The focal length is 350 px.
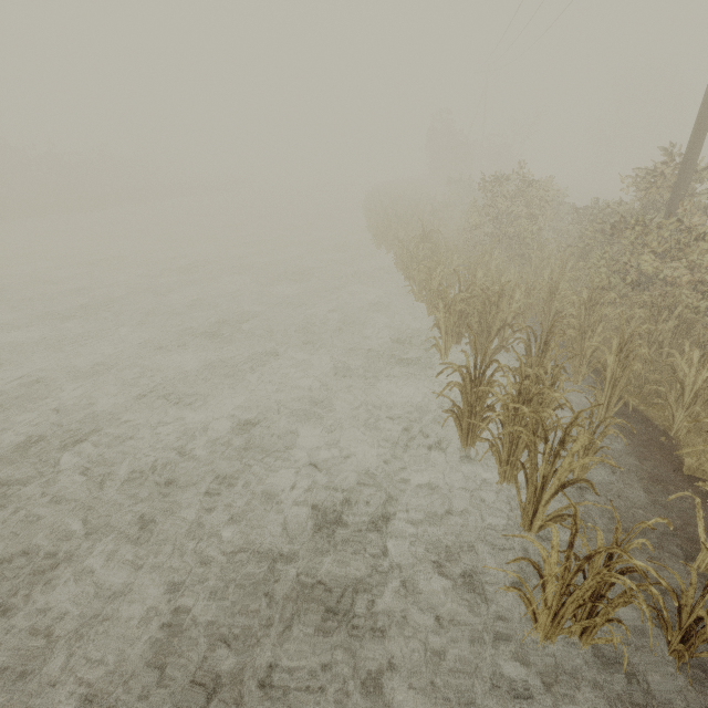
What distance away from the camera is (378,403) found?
6652 millimetres

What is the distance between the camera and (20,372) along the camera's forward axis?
780 cm

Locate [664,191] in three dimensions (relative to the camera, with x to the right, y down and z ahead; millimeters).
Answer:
(7019, -3666, 8008)

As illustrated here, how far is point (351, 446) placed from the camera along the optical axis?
5.65 metres

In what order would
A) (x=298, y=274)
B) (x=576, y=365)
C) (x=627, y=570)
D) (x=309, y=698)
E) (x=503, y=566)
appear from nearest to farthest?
(x=627, y=570) → (x=309, y=698) → (x=503, y=566) → (x=576, y=365) → (x=298, y=274)

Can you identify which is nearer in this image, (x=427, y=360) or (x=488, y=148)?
(x=427, y=360)

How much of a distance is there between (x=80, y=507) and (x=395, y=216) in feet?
56.1

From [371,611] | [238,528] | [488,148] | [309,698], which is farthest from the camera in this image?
[488,148]

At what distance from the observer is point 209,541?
14.0ft

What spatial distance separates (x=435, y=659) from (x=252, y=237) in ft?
73.2

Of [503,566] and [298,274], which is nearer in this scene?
[503,566]

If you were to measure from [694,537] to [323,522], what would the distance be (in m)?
4.32

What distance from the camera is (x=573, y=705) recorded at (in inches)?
115

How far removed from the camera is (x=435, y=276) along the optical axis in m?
9.48

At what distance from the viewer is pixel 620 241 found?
9773 millimetres

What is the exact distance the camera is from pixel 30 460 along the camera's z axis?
546 centimetres

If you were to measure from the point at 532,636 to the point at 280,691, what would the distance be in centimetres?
236

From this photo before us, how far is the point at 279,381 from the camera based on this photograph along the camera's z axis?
7.35 meters

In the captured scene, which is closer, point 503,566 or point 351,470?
point 503,566

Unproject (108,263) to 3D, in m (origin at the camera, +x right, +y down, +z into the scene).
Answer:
(-11.45, -4.21, 16.55)

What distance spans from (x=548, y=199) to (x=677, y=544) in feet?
36.9

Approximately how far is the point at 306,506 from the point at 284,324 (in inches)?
240
